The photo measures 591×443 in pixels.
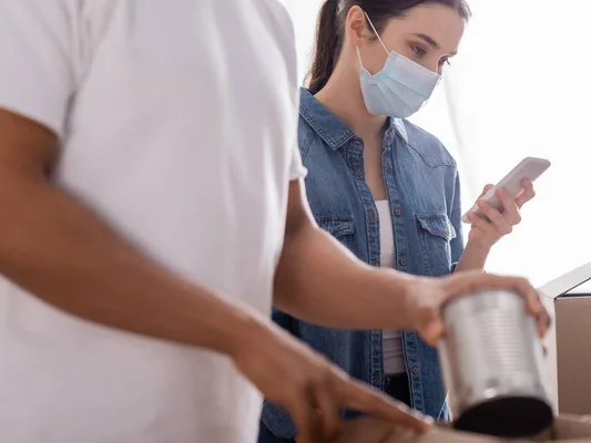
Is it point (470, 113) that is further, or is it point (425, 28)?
point (470, 113)

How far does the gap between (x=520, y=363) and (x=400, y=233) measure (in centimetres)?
95

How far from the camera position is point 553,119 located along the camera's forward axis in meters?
2.70

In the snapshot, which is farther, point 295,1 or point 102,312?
point 295,1

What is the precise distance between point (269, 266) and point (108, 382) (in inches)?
8.1

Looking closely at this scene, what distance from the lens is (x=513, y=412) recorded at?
0.62 m

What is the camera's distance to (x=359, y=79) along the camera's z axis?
1.68m

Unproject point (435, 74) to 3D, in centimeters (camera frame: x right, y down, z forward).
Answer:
(29, -30, 171)

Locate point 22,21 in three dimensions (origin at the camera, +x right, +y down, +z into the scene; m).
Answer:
(-0.21, -0.15, 0.63)

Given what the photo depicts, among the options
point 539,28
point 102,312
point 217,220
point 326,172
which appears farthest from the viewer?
point 539,28

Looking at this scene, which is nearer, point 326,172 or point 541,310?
point 541,310

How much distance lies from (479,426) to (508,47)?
2.27 m

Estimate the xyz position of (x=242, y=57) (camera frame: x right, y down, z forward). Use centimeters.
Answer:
(-5, -16, 79)

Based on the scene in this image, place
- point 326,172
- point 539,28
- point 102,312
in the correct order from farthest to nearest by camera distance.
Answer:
point 539,28 > point 326,172 > point 102,312

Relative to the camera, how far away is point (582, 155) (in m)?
2.68

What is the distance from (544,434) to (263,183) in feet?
1.09

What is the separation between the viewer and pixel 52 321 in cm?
68

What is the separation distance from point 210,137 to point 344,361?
2.72ft

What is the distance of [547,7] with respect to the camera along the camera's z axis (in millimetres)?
2653

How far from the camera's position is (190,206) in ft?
2.35

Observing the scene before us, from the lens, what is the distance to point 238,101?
30.4 inches

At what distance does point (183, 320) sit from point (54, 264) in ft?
0.33

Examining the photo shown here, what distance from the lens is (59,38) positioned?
0.65 m
